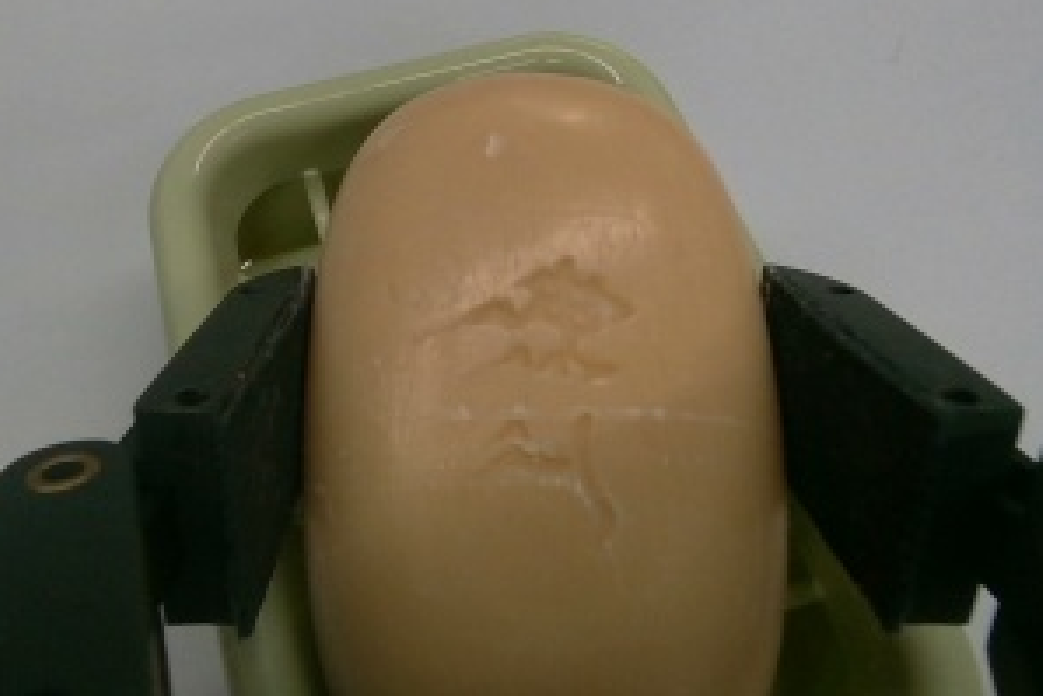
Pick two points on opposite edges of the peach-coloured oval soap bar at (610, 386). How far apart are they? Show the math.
Physical span ≈ 5.0 cm
Edge pixels: (313, 386), (771, 386)
Apparent span = 771 - 313 = 458 px
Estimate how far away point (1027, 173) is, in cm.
15.8
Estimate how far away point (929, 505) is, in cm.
6.6
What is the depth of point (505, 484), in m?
0.07
